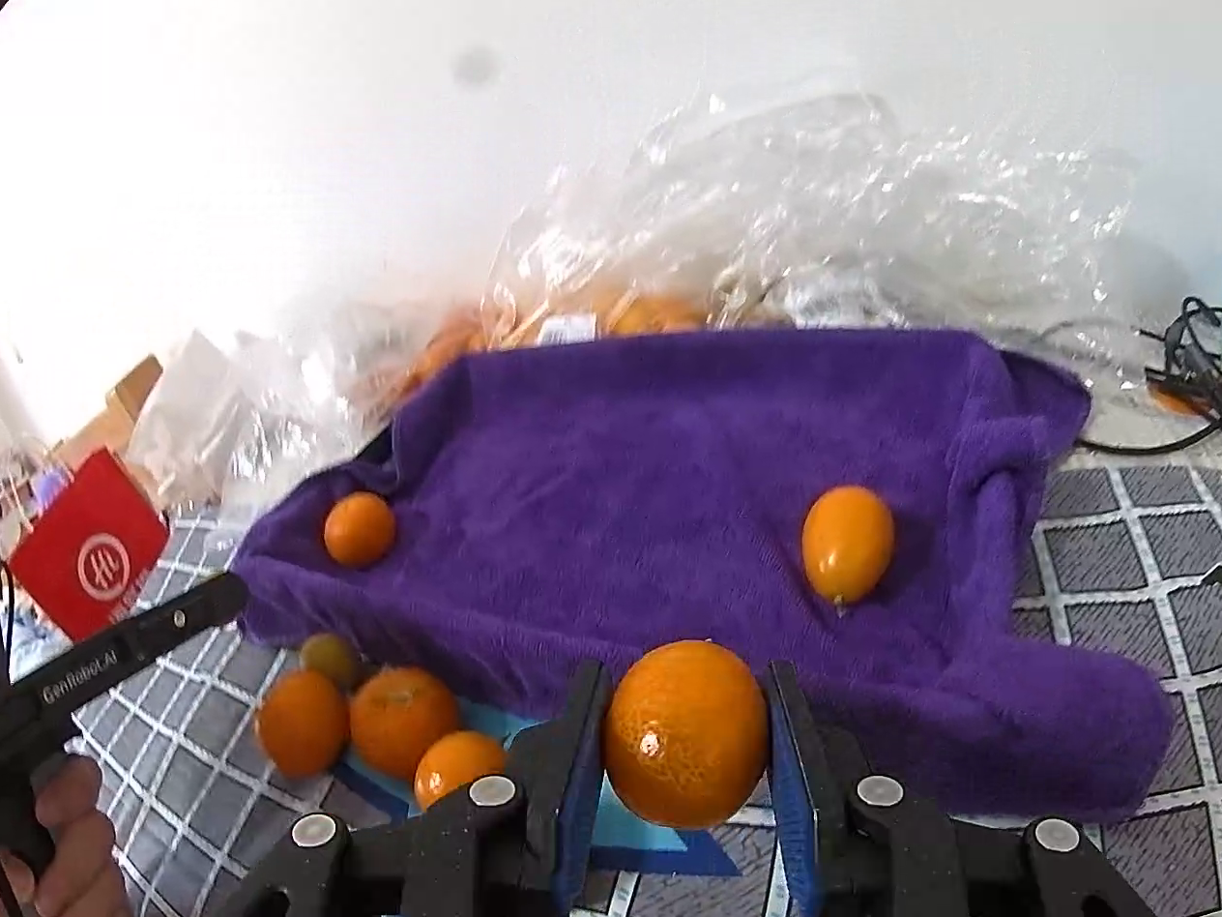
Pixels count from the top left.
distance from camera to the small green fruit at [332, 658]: 21 centimetres.
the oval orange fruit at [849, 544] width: 3 centimetres.
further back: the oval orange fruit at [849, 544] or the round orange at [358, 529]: The round orange.
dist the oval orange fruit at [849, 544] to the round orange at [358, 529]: 23 centimetres.
